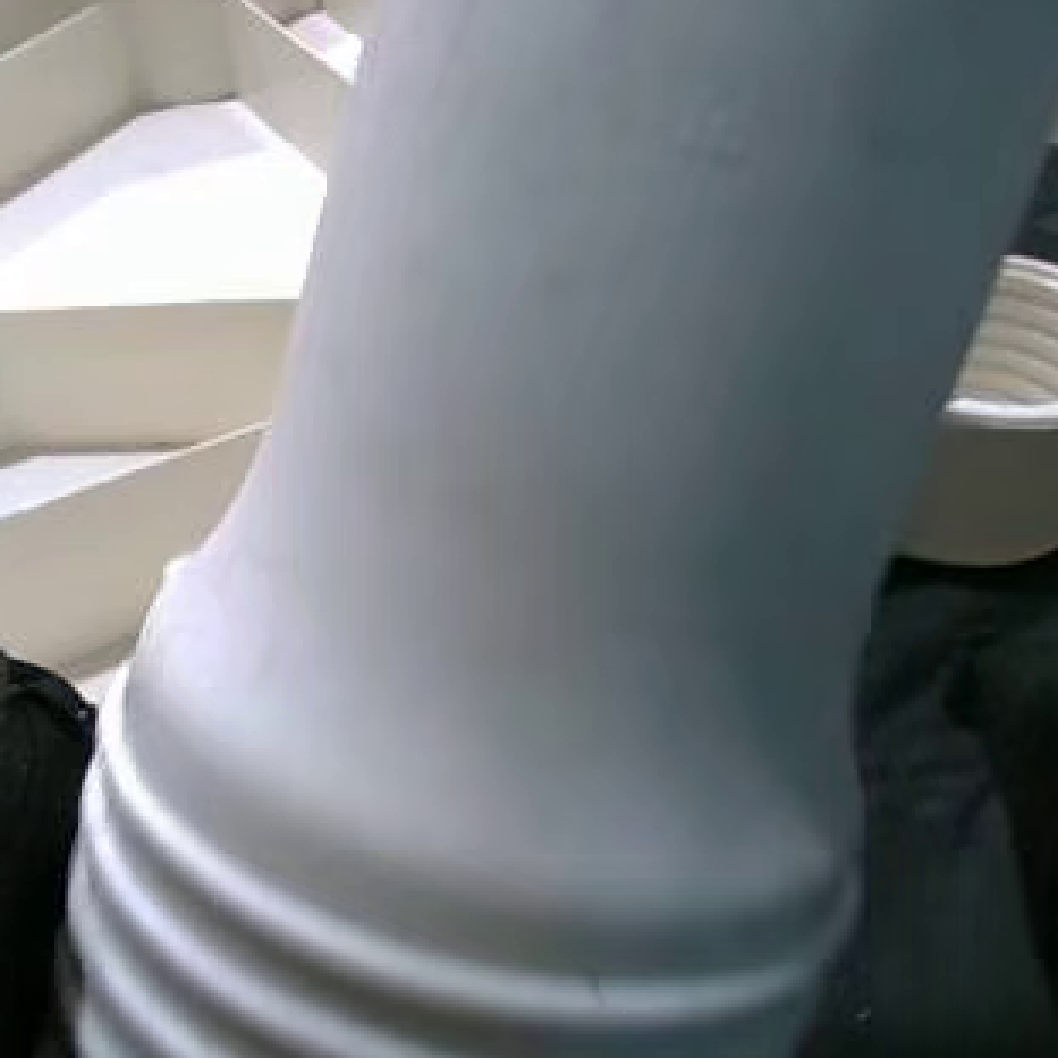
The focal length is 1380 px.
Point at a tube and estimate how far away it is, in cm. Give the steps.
Location: (471, 865)
Edge pixels: (275, 426), (869, 601)
Apparent size = sqrt((869 - 275)^2 + (601 - 426)^2) = 619 px
Actual size ≈ 3.0 cm
Distance = focal length * actual size / apparent size = 1380 * 3.0 / 619 = 6.7 cm
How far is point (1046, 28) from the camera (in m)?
0.06
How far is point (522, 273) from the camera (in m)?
0.06
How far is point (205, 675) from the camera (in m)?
0.07
